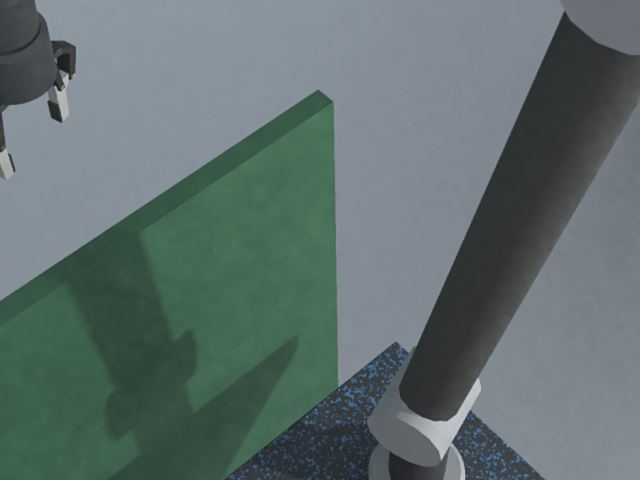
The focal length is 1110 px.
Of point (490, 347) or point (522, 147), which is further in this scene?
point (490, 347)

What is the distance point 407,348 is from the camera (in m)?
1.903

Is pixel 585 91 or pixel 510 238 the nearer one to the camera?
pixel 585 91

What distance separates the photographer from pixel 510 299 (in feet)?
2.270

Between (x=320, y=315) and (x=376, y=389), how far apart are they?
146 millimetres

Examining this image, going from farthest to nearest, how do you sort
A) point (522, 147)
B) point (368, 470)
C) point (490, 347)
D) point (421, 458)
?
point (368, 470) > point (421, 458) > point (490, 347) > point (522, 147)

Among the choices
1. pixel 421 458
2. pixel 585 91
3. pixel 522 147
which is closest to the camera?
pixel 585 91

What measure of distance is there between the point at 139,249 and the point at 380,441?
0.249 m

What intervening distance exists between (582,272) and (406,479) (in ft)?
3.623

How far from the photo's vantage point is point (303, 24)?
93.20 inches

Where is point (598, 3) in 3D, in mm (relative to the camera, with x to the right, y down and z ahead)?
(115, -98, 462)

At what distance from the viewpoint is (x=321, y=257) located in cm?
112.3

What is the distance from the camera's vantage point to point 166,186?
212.0 cm

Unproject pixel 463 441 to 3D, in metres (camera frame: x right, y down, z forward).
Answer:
(0.136, 0.191, 1.055)

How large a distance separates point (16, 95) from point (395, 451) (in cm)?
40.8

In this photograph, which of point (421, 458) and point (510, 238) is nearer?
point (510, 238)

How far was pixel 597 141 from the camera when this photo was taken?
549 mm

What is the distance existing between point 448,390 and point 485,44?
1.616m

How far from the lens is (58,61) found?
91.2 centimetres

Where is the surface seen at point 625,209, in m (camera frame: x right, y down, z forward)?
(0.566, -0.056, 2.065)

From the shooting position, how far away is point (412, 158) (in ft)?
7.044

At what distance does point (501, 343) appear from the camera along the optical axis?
190.5 cm

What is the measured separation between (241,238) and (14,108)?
1.391 metres
